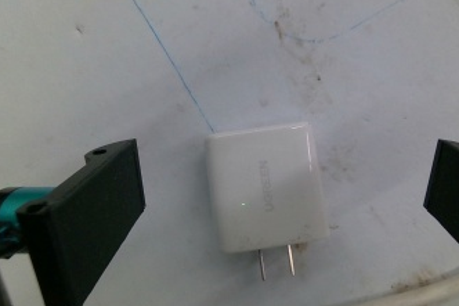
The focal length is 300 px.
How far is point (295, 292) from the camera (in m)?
0.142
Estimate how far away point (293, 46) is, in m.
0.156
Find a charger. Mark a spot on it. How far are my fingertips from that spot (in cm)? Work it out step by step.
Where the fingertips would meet: at (282, 166), depth: about 11.4 cm
Charger: at (261, 161), depth: about 12.2 cm
Ahead = object depth - fingertip depth = 12.2 - 11.4 = 0.8 cm
Right of the fingertips: about -0.8 cm
Down from the fingertips: about -0.2 cm
Distance = sqrt(ahead^2 + right^2 + down^2) = sqrt(0.8^2 + (-0.8)^2 + (-0.2)^2) = 1.1 cm
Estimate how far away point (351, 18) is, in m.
0.158
